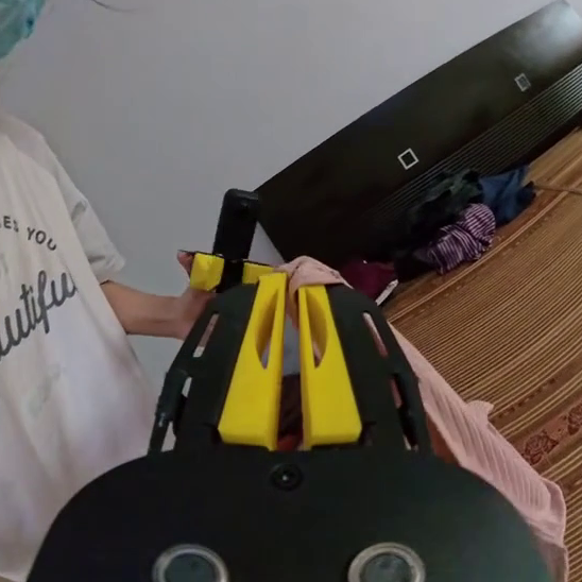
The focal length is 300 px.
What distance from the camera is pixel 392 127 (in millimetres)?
954

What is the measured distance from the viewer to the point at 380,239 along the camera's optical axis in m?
1.107

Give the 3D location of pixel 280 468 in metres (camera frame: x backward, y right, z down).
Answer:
(-0.053, -0.002, 0.034)

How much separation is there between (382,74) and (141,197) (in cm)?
112.7

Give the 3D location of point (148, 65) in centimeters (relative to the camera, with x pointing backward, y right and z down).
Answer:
(-92.4, -61.1, -91.7)

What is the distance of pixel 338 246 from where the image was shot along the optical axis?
115.7 centimetres

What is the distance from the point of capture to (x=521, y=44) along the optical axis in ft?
2.350

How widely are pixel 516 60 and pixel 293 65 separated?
3.079 feet

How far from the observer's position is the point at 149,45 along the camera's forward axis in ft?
2.898

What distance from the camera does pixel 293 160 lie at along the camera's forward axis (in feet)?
3.474

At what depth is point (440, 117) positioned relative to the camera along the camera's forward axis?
2.976ft

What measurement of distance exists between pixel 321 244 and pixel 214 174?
20.45 inches

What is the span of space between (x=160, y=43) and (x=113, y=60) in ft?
0.811

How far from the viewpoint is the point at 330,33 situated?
0.840 metres

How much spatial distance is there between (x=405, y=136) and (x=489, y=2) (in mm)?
760

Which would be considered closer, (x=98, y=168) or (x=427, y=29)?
(x=427, y=29)

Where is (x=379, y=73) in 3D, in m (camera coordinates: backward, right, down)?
(-0.882, 0.339, -0.787)

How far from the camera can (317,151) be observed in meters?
1.037

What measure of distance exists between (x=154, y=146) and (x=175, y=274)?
579 millimetres
